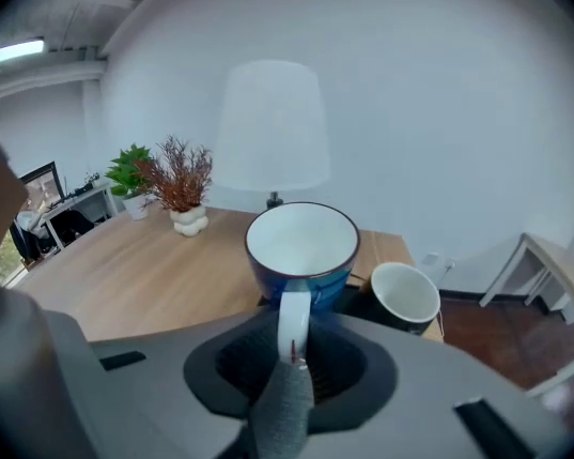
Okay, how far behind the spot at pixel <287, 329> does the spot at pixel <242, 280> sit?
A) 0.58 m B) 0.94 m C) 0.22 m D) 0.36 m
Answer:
C
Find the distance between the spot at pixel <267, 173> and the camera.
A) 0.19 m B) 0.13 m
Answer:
A
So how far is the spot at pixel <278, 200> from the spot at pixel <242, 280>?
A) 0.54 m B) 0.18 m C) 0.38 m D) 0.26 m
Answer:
B
